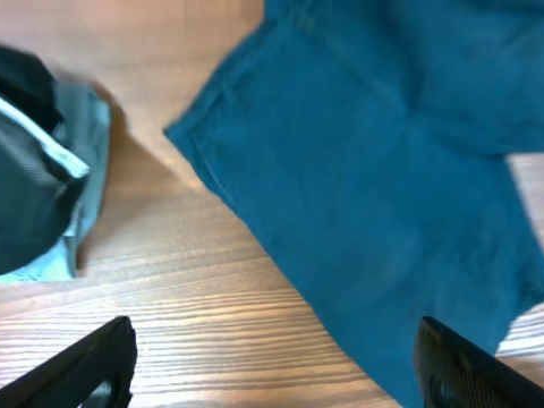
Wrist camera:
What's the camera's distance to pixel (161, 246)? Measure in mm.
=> Roughly 409 millimetres from the viewpoint.
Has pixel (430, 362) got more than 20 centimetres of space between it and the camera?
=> No.
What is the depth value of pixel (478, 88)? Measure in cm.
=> About 44.0 centimetres.
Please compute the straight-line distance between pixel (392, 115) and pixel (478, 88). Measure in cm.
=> 11.7 centimetres
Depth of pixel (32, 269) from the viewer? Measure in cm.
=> Maybe 35.5 centimetres.
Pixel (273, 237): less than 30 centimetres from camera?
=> No.
